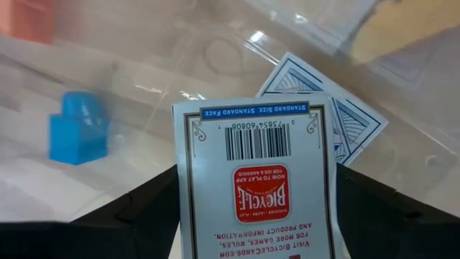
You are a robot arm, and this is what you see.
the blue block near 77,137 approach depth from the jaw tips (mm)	73
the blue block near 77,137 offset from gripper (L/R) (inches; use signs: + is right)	-5.2
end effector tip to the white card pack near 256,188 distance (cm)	2.1
